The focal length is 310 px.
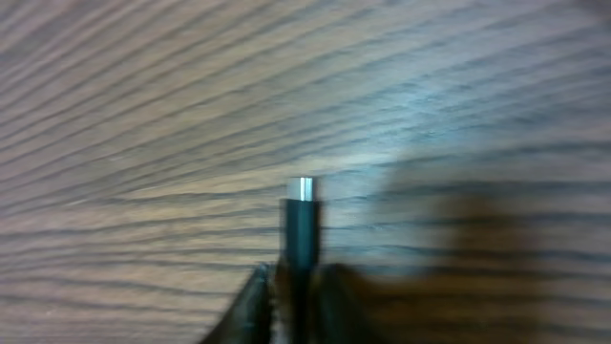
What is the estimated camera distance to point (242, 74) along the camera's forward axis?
0.12 metres

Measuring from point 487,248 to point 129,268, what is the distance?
134 millimetres

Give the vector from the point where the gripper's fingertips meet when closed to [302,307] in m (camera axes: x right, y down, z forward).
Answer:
(0.000, 0.009, 0.005)

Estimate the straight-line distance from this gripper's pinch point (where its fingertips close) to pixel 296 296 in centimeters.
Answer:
0.8

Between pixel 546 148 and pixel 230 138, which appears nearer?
pixel 546 148

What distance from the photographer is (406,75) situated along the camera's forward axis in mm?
97

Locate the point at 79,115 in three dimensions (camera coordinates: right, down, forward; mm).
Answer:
(-106, -27, 146)

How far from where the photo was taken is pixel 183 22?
0.13m

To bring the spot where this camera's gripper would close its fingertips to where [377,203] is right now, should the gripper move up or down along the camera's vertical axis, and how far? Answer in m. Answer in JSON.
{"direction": "up", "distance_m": 0.025}

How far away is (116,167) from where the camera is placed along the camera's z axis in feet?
0.45

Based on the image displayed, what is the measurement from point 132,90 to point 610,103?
165 mm

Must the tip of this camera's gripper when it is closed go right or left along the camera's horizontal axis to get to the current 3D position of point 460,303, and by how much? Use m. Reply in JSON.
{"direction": "right", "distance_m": 0.045}

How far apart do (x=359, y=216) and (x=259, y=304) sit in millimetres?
44

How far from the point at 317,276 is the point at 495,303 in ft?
0.16

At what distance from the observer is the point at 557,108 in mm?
83

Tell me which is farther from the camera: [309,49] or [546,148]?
[309,49]

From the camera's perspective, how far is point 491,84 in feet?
0.29

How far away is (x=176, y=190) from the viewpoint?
12.4cm

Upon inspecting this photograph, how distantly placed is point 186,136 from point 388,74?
80mm

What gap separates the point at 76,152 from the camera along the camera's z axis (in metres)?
0.14

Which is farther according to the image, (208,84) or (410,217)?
(208,84)

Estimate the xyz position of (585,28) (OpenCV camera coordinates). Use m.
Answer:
(0.075, -0.038, 0.082)

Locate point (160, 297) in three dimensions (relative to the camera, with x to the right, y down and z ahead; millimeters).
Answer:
(-57, 51, 124)

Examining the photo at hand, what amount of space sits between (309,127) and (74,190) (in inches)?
4.66

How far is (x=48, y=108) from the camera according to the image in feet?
0.51
